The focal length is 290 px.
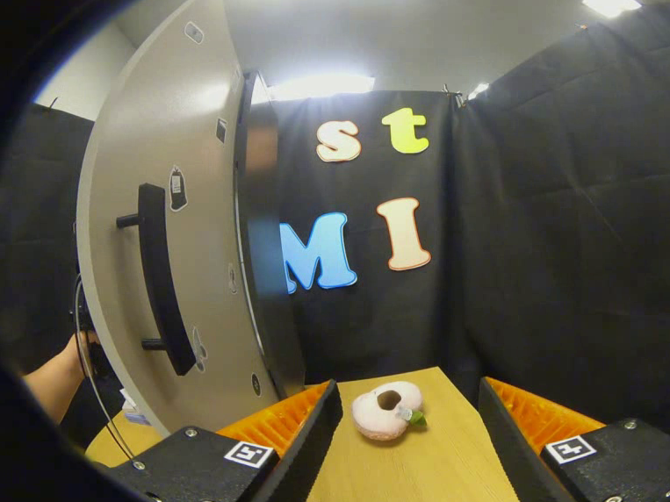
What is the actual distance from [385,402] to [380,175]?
851 mm

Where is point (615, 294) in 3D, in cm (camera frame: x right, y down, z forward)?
(57.2, 10.3, 35.6)

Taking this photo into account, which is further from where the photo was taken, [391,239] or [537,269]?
[391,239]

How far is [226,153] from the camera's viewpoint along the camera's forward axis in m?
0.402

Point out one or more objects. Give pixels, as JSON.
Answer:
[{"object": "wooden table", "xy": [406, 498]}]

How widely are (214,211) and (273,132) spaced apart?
0.411 m

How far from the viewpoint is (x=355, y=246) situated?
979 millimetres

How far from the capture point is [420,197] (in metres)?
0.974

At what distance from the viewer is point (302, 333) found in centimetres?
98.6

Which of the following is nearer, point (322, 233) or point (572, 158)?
point (572, 158)

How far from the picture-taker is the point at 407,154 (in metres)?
1.007

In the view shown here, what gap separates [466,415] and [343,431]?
31.6 cm

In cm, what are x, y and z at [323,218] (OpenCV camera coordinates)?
(-4.3, -12.9, 100.3)

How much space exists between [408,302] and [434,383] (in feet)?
1.095

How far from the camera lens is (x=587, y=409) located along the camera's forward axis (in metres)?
0.360

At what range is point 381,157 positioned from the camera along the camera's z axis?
101.6 cm

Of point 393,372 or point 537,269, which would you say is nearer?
point 537,269

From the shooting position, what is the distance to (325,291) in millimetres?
979
